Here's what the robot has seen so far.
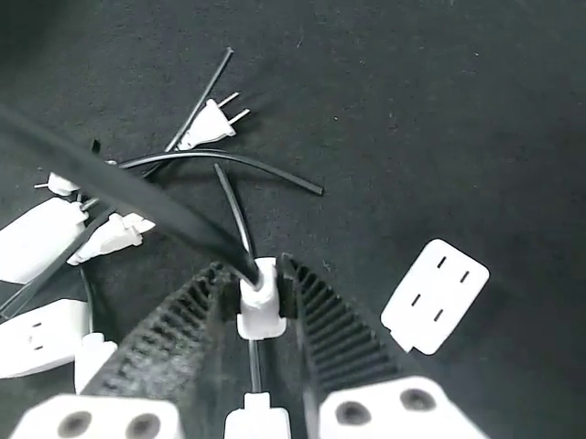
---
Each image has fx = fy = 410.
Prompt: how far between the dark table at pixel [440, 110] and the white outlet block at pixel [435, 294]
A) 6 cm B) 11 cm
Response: B

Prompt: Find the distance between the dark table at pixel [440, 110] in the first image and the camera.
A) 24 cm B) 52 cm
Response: A

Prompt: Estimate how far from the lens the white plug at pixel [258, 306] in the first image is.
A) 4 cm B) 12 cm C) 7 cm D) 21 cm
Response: B

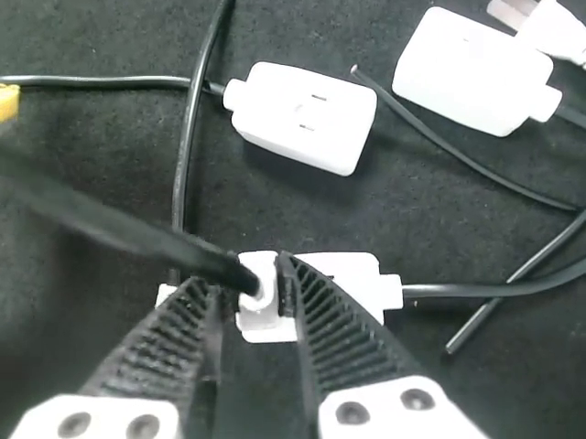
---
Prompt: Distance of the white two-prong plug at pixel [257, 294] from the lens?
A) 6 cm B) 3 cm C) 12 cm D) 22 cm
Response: C

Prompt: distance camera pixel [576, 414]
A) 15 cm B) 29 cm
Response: A

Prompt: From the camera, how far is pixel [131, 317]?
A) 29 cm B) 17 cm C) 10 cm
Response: B

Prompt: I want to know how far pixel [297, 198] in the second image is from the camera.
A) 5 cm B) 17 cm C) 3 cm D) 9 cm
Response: B

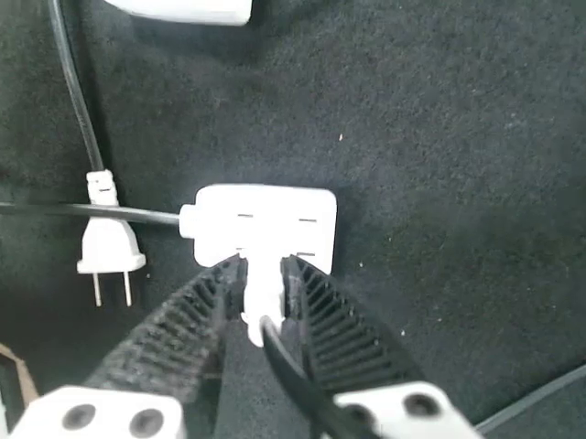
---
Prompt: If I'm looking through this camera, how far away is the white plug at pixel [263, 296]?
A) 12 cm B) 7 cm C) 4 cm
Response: A

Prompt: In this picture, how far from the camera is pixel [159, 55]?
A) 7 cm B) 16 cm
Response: B

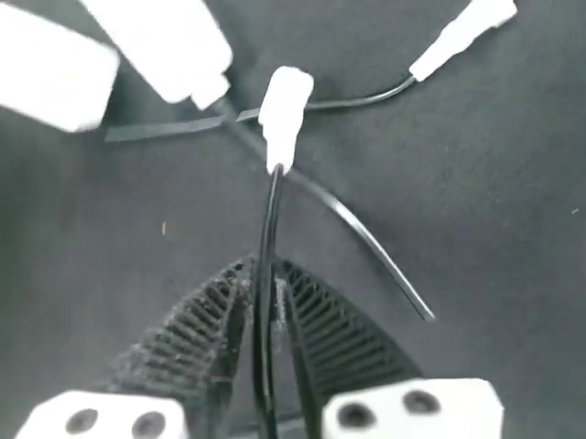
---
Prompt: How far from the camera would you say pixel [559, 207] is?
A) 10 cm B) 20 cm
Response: B

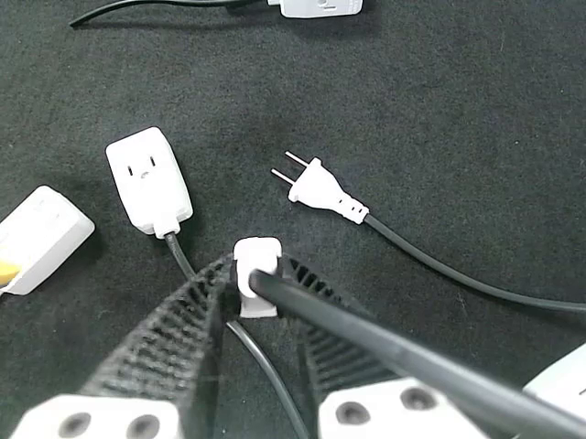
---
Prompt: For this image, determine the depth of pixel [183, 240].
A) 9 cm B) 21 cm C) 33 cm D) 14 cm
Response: B

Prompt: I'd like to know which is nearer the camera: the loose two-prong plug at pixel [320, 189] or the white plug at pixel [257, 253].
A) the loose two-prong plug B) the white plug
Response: B

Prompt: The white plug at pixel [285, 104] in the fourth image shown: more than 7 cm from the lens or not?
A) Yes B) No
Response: A

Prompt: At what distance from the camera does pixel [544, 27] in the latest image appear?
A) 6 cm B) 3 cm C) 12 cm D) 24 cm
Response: D

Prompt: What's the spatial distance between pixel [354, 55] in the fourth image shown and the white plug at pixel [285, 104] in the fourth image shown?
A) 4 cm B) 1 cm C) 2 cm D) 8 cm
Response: A

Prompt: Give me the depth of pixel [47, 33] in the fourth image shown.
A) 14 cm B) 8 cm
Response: A

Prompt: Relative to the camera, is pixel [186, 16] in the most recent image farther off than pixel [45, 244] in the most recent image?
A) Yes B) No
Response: A

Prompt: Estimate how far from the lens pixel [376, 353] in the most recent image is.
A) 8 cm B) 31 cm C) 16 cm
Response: A

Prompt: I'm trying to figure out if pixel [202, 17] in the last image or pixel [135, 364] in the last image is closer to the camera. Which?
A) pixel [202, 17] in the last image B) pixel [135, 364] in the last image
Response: B

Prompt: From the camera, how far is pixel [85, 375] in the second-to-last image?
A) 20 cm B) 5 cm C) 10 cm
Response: A

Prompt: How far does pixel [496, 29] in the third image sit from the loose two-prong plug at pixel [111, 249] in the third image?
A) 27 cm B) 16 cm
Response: B

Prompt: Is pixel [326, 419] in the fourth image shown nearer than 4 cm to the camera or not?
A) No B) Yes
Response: A

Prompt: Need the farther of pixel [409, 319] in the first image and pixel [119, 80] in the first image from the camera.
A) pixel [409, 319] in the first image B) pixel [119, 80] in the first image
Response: B

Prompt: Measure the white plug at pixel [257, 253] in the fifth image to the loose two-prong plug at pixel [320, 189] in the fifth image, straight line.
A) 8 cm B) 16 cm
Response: A

